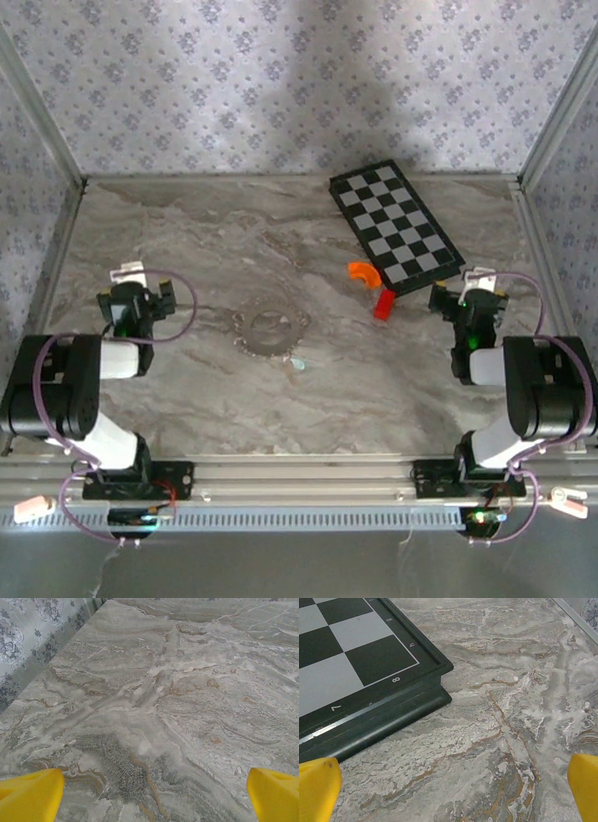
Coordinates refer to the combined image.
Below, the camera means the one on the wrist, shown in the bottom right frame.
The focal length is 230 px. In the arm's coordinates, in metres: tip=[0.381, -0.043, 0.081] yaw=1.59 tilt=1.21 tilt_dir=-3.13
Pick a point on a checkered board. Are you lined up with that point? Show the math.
Checkered board: pixel (327, 638)
Spot straight below the gripper: (452, 811)
Gap right in the picture ≈ -0.097 m
Gap up in the picture ≈ 0.108 m
Picture right, in the arm's axes = (cos(yaw), sin(yaw)) = (cos(1.59), sin(1.59)) = (-0.019, 1.000)
Picture up, in the arm's axes = (-sin(yaw), cos(yaw)) = (-1.000, -0.019)
Move = gap right · picture right + gap up · picture up = -0.097 · (-0.019, 1.000) + 0.108 · (-1.000, -0.019) = (-0.106, -0.099) m
Target = tip + move = (0.381, -0.043) + (-0.106, -0.099) = (0.275, -0.142) m
Distance to move = √((-0.106)² + (-0.099)²) = 0.145 m
Lined up (within 0.02 m)? 0.145 ≥ 0.02, so no
